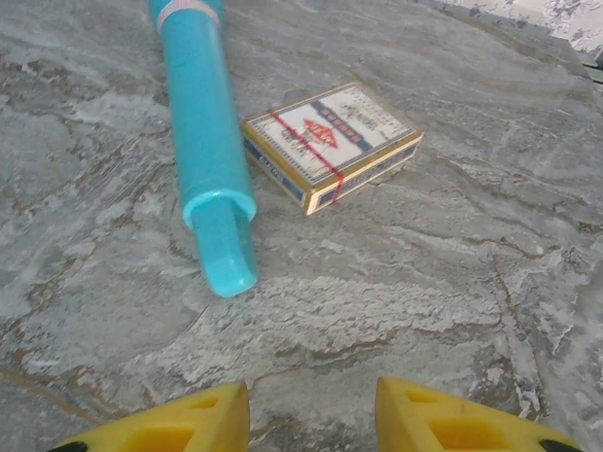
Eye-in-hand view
jaw alignment to the small card box seen at 330,142	1.1cm right, 3.2cm up
lateral correction for the teal pen-like stick seen at 207,144	left
the small card box seen at 330,142 offset from the jaw tips along pointing direction	14.5cm
the teal pen-like stick seen at 207,144 distance from viewpoint	17.8cm
in-hand camera vertical offset from the gripper's centerline to the teal pen-like stick seen at 207,144	3.7cm up
